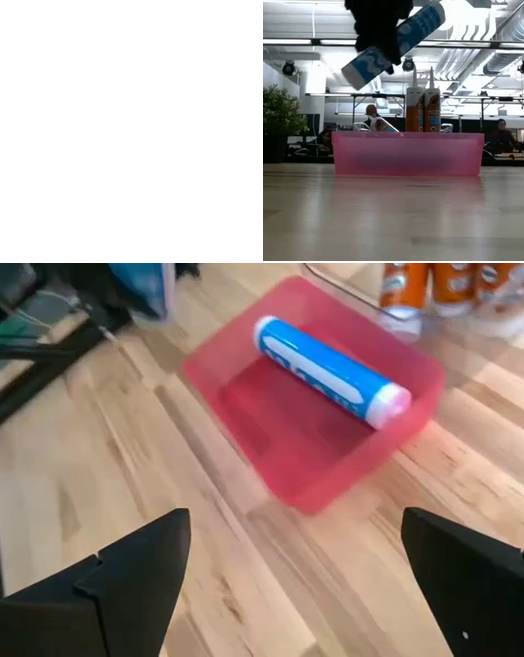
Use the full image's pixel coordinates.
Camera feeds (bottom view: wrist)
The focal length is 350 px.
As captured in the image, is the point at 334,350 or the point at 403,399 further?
the point at 334,350

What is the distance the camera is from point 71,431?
0.588 meters

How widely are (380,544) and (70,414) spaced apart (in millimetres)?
546

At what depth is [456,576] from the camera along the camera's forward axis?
0.080 m

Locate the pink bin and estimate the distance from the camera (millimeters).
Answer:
(242,394), 476 millimeters

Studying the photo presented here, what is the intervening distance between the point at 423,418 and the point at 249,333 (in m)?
0.242

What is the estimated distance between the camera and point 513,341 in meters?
0.362

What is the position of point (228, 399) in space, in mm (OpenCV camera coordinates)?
(-45, -80, 481)

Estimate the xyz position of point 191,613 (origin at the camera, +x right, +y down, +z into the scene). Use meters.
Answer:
(-0.072, 0.157, 0.364)

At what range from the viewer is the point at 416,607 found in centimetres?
29.2

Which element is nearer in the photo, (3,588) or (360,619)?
(360,619)

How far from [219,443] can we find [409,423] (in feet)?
0.755

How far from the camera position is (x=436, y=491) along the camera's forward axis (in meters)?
0.326

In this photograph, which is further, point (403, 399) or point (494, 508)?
point (403, 399)

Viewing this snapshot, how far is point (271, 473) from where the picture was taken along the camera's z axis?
0.403 m

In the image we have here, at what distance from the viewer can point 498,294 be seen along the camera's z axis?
0.327 meters

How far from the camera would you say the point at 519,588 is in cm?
6.3

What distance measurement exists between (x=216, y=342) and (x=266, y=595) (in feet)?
0.986
